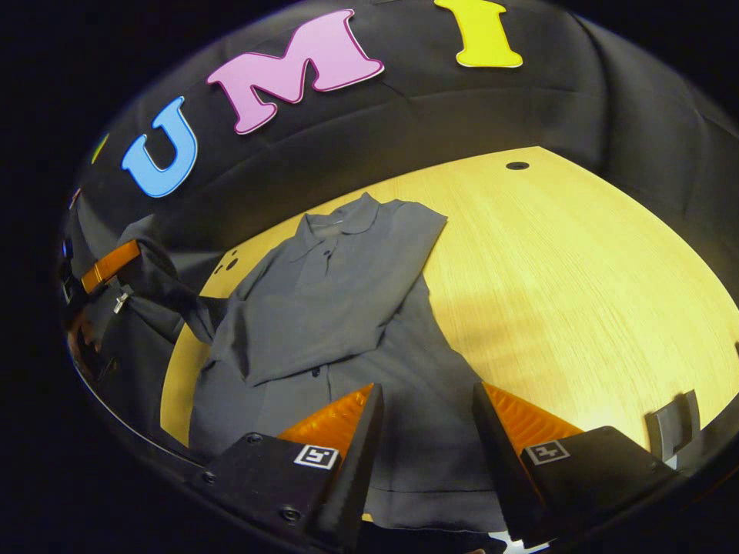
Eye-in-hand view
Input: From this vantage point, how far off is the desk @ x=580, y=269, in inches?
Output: 7.9 inches.
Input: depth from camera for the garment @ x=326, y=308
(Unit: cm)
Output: 30.6 centimeters.
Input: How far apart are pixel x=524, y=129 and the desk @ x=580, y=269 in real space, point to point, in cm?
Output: 50.8 centimeters.
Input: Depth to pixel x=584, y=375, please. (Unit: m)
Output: 0.131 meters.
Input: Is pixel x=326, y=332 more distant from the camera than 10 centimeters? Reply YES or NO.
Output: YES.
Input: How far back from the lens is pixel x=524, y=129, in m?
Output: 0.431 meters.
